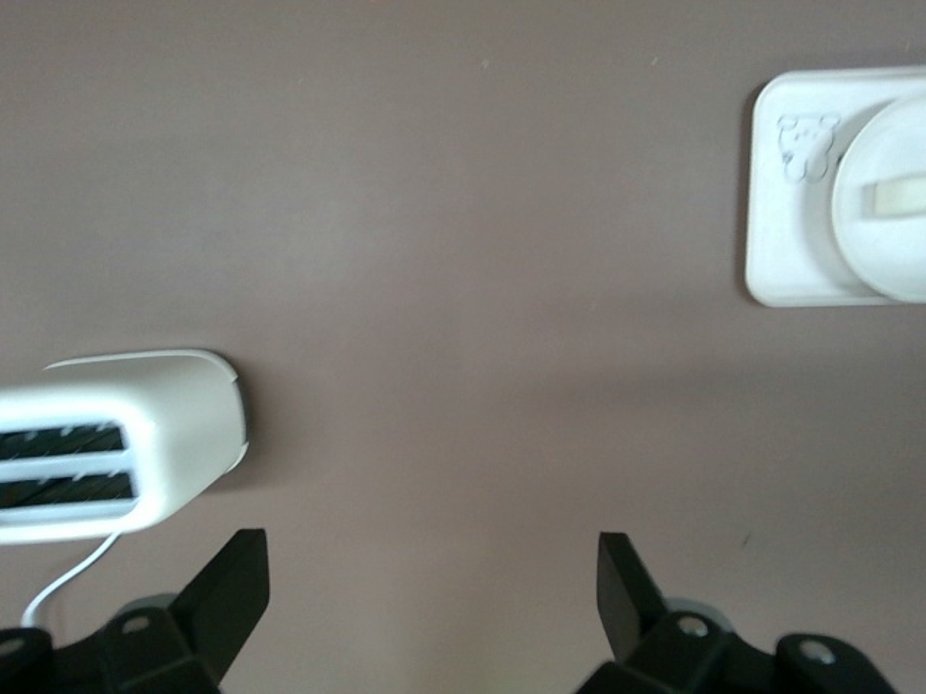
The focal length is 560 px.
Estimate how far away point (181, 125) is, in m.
0.552
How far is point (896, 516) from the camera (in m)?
0.612
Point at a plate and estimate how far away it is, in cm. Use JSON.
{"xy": [876, 260], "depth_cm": 56.4}
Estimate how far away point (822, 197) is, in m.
0.554
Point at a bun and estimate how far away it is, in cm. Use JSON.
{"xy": [897, 198], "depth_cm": 55.1}
